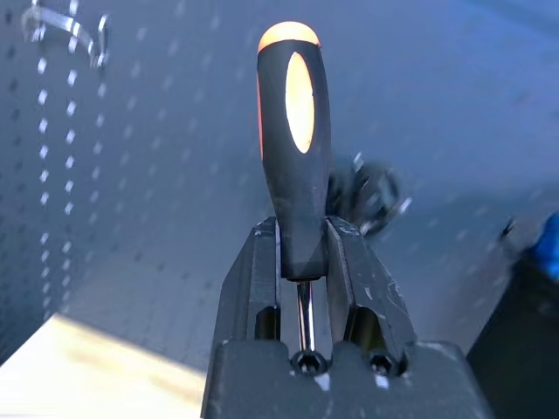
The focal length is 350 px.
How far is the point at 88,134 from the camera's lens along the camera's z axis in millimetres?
273

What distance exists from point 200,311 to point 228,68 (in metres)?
0.233

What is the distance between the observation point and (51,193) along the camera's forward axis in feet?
1.009

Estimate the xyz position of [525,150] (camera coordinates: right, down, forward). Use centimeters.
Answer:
(16.3, -3.8, 22.4)

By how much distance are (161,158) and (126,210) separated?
0.066 metres

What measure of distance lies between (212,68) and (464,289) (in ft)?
0.858

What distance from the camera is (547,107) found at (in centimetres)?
21.0

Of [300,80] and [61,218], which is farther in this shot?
[61,218]

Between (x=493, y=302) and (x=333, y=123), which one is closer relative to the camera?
(x=333, y=123)

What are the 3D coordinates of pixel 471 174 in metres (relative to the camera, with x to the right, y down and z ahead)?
(0.135, -0.024, 0.237)

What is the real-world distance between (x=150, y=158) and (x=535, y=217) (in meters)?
0.293

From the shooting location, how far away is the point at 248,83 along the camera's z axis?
23.3cm

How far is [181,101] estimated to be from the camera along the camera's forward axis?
0.247 metres

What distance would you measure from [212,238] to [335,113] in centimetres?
14.8

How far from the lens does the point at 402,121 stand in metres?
0.228

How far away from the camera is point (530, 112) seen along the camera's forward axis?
21.3cm

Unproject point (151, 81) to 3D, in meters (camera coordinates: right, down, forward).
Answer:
(-0.090, -0.091, 0.244)

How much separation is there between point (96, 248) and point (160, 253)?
2.62 inches

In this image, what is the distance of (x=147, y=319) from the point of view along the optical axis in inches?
14.36

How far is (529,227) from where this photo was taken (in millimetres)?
247

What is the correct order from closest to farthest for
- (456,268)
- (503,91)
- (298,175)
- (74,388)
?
1. (298,175)
2. (503,91)
3. (456,268)
4. (74,388)

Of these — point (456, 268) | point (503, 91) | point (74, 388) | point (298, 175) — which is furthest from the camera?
point (74, 388)
